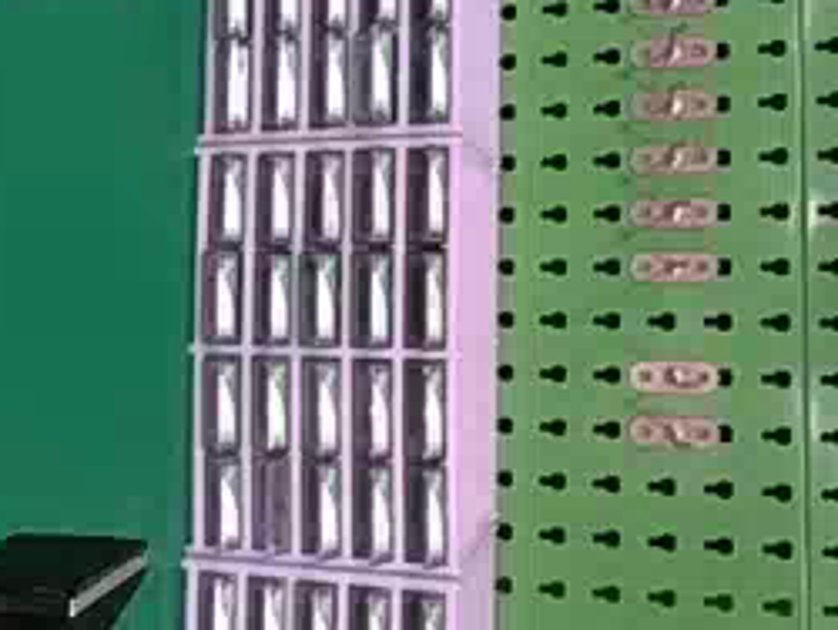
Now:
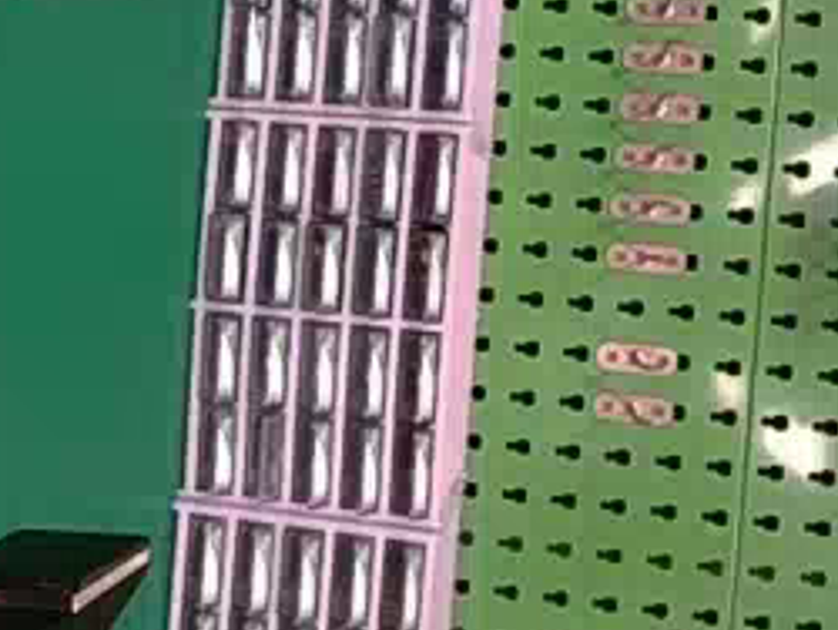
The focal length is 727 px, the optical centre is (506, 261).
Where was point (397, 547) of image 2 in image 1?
[413, 598]
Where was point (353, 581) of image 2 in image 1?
out of view
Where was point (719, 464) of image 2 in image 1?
[777, 488]
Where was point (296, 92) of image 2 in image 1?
[281, 120]
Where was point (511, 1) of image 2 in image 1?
[508, 11]
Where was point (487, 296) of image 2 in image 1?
[507, 321]
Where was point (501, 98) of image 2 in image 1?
[505, 112]
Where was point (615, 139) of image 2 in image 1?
[628, 141]
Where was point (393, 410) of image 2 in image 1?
[402, 447]
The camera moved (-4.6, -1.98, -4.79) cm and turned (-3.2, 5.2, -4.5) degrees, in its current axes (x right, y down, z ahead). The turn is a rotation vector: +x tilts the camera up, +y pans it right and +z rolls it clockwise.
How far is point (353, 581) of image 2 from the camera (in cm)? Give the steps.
In image 1: out of view, so can't triangulate
Depth by eye ~ 58.3 cm
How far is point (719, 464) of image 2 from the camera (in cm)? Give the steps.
In image 1: (777, 488)
Lens distortion: small
With the camera's turn undone = (777, 488) rotated by (3.2, -5.2, 4.5) degrees = (684, 456)
Parallax in x = 684 - 719 = -35 px
Pixels from centre = 684 - 506 = 178 px
Depth = (focal length * move right - pixels from centre * move ahead) / parallax = (727 * (-4.6) - 178 * (-4.79)) / (-35) = (-3344.2 - (-852.62)) / (-35) = -2491.58 / (-35) = 71.2 cm
